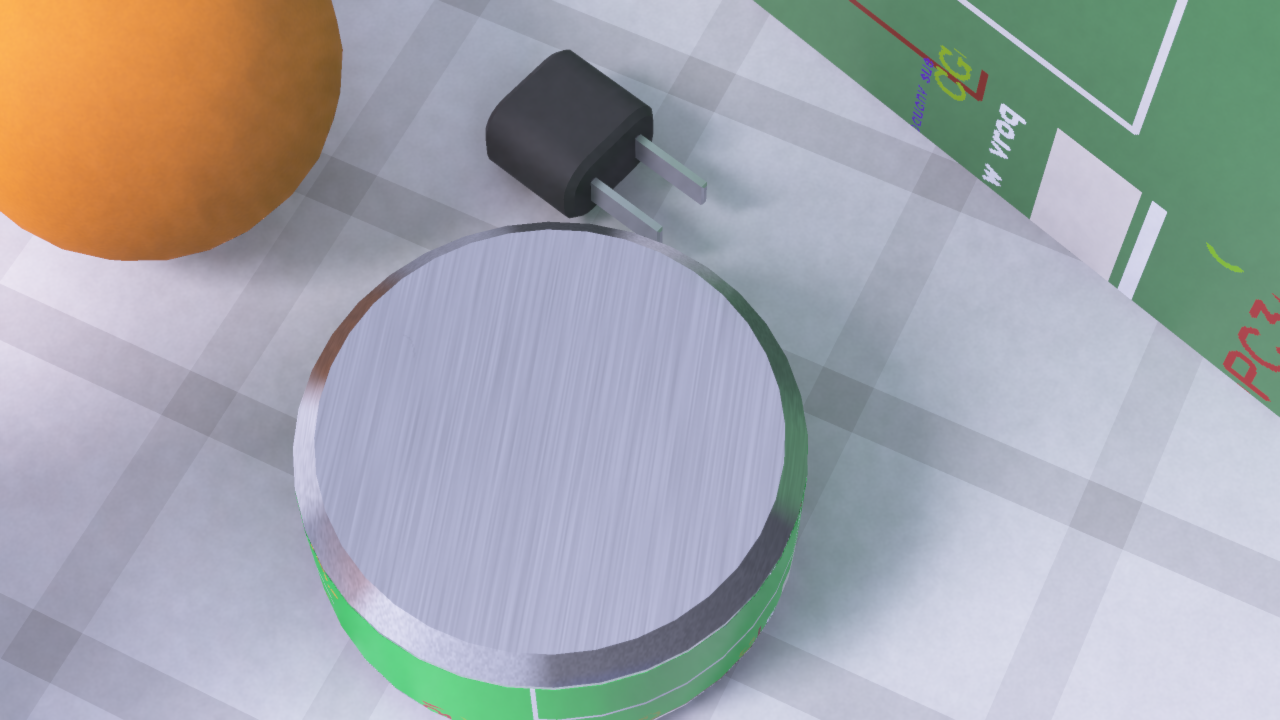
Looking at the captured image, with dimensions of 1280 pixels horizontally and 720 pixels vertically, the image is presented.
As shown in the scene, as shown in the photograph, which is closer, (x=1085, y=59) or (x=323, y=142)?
(x=1085, y=59)

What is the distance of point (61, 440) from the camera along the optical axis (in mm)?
397

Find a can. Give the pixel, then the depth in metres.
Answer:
(552, 475), 0.356 metres

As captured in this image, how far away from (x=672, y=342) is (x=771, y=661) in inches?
2.30

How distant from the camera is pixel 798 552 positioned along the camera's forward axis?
38.7 centimetres

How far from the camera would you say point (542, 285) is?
1.221 ft

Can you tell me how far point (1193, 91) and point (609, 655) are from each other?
0.427ft

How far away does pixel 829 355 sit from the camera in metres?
0.406

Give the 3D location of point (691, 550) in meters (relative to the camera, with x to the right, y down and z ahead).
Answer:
(0.008, 0.030, 0.350)

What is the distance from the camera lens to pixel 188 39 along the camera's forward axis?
36.3cm

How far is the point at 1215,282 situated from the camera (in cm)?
38.6

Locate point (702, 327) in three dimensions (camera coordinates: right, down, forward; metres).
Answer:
(0.010, -0.005, 0.368)

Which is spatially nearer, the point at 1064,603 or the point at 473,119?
the point at 1064,603

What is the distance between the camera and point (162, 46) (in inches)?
14.24

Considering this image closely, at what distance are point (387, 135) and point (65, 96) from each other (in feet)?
0.265

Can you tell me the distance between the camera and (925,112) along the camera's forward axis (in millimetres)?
421

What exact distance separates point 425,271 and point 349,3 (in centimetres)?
9.2

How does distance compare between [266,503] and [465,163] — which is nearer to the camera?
[266,503]
